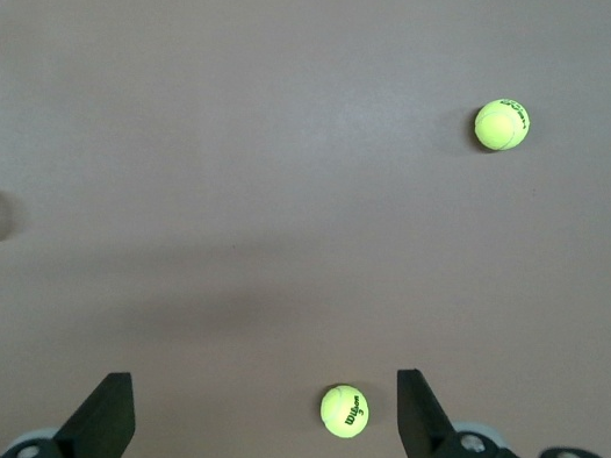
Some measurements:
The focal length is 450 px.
* **the spot at pixel x=579, y=120 z distance from camera:** 63 cm
* **camera-to-spot at pixel x=430, y=277 distance:** 66 cm
* **spatial distance the spot at pixel x=591, y=223 to the spot at pixel x=430, y=277:** 24 cm
* **the spot at pixel x=568, y=127 depth:** 63 cm
